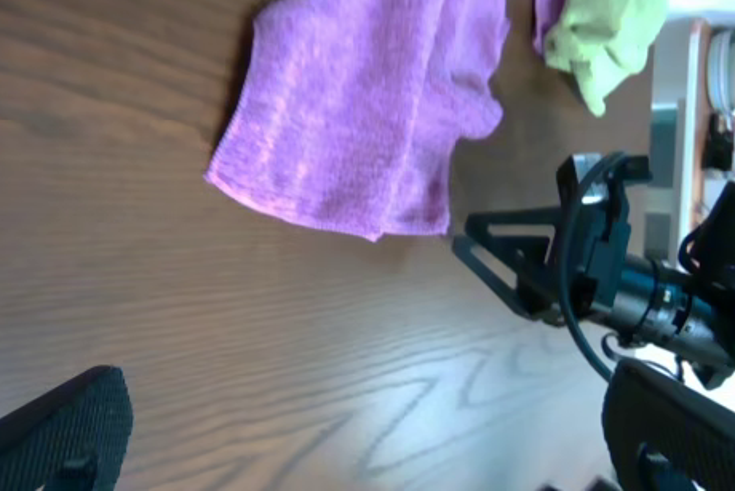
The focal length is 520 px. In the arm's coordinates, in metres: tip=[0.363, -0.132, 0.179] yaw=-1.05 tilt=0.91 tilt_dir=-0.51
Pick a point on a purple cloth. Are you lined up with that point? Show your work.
Purple cloth: at (379, 40)
Spot straight below the gripper: (34, 269)
Error right in the picture ~ 0.198 m
Error up in the picture ~ 0.133 m
Picture right, in the arm's axes = (cos(yaw), sin(yaw)) = (cos(-1.05), sin(-1.05)) = (0.498, -0.867)
Picture up, in the arm's axes = (-sin(yaw), cos(yaw)) = (0.867, 0.498)
Move = error right * picture right + error up * picture up = 0.198 * (0.498, -0.867) + 0.133 * (0.867, 0.498) = (0.214, -0.105) m
Target = tip + move = (0.363, -0.132) + (0.214, -0.105) = (0.577, -0.237) m
Length of the move = sqrt(0.214**2 + (-0.105)**2) = 0.238 m
Lined up (within 0.02 m)? 0.238 >= 0.02, so no
